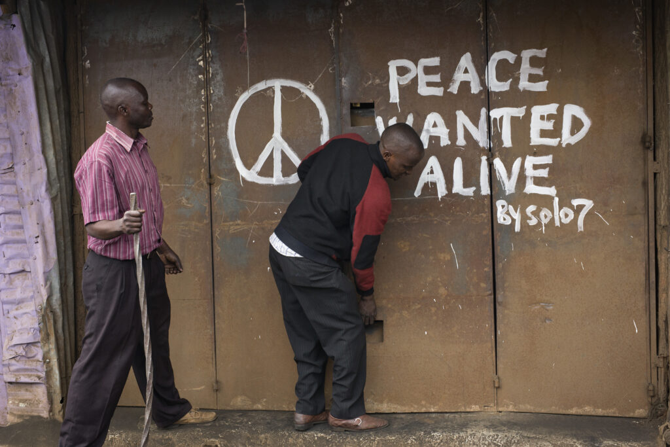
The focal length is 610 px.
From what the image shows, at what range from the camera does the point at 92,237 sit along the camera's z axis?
118 inches

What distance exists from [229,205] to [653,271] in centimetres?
256

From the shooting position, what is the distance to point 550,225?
3588 millimetres

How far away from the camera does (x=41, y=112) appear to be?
144 inches

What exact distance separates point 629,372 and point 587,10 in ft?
6.95

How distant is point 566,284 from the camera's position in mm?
3586

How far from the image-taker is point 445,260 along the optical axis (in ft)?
12.1

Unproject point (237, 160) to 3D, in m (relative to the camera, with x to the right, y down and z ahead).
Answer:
(-0.61, -0.39, 3.79)

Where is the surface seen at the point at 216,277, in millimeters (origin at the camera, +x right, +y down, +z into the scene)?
(-754, 341, 3854)

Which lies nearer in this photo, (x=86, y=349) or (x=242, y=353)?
(x=86, y=349)

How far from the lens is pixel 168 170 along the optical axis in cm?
385

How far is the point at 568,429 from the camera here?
136 inches

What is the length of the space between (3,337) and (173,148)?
156cm

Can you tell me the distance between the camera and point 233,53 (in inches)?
149

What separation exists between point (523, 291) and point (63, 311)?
2815 mm

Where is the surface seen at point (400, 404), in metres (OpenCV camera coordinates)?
(0.40, 1.12, 3.76)

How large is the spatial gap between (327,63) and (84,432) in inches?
96.0

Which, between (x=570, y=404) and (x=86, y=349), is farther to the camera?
(x=570, y=404)

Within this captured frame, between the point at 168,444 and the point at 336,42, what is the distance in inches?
100

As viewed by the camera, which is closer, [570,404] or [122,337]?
[122,337]

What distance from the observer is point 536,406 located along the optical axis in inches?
144
